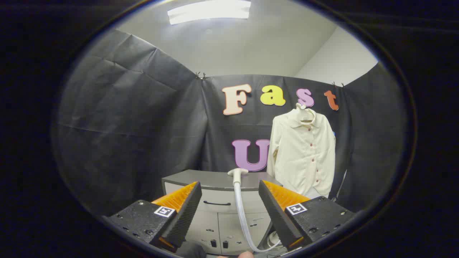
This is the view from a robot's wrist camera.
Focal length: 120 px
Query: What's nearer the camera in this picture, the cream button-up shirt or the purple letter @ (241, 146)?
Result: The cream button-up shirt.
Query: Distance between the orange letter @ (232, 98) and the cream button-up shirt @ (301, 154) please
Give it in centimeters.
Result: 76.0 cm.
